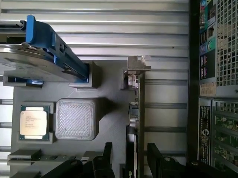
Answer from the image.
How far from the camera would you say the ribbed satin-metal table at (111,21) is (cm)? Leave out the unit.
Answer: 25.4
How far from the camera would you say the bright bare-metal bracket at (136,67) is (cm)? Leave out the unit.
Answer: 11.9
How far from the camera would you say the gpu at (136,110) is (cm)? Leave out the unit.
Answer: 16.7
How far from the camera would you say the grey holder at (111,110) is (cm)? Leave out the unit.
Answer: 24.0
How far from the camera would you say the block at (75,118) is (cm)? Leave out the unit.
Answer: 9.9
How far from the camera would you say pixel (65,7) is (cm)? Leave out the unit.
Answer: 25.7
